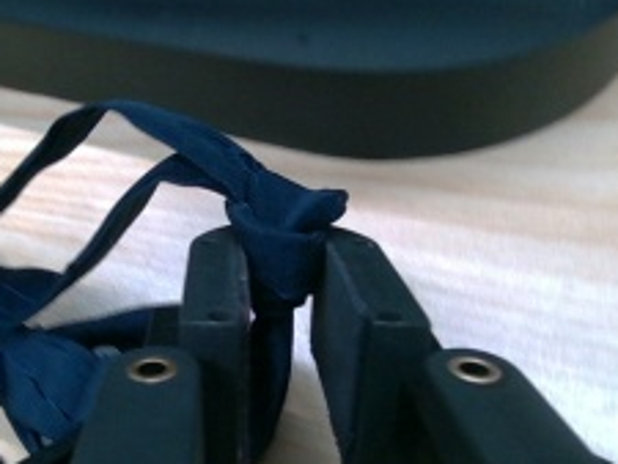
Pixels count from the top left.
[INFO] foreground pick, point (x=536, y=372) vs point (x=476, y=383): point (x=476, y=383)
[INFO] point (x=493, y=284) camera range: 139 mm
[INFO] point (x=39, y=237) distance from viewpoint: 151 mm
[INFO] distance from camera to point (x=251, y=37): 191 mm
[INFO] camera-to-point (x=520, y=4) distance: 192 mm
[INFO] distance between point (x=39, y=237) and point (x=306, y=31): 103 mm
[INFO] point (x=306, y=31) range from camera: 191 mm
